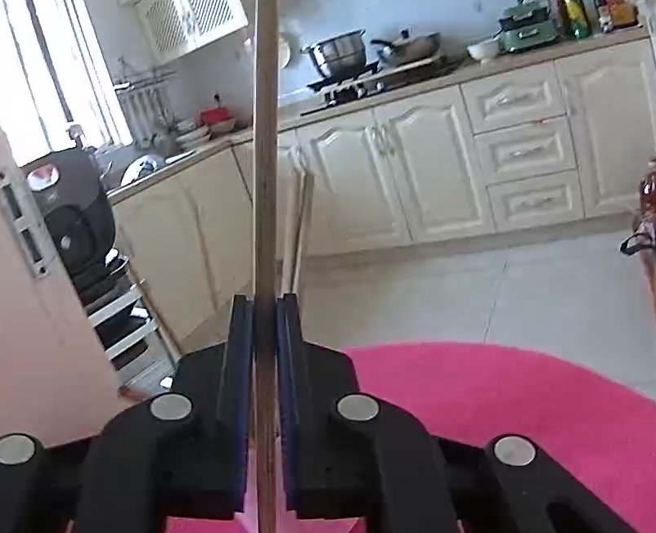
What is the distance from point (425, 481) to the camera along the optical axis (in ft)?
0.229

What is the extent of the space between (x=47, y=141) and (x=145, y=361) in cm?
177.9

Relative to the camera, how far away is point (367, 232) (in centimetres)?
241.9

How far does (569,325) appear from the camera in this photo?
1509 mm

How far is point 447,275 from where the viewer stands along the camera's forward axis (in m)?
2.117

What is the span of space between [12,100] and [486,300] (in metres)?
2.390

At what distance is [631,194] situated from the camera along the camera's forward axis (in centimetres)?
177.9

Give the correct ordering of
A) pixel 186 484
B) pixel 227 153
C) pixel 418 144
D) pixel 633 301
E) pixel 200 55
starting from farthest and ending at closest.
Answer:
pixel 200 55 → pixel 227 153 → pixel 418 144 → pixel 633 301 → pixel 186 484

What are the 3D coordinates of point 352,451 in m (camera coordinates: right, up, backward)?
(0.005, -0.031, -0.081)

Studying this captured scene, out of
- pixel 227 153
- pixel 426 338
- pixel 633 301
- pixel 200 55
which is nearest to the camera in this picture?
pixel 633 301

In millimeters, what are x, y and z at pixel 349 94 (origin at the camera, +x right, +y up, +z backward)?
(113, 812, -2303)

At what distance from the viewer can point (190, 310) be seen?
2194mm

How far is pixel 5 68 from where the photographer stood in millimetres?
2036

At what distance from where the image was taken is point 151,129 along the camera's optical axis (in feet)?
8.885

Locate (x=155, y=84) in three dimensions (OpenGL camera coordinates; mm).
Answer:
(-1021, 1069, -2729)

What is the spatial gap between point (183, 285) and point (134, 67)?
1406mm

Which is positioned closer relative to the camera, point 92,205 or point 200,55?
point 92,205

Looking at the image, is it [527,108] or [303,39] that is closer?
[527,108]

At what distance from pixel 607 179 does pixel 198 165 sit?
1822mm

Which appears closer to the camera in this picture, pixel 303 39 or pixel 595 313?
pixel 595 313

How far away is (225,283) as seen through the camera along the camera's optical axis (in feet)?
7.860

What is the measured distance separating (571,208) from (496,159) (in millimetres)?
389

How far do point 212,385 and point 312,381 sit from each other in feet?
0.063
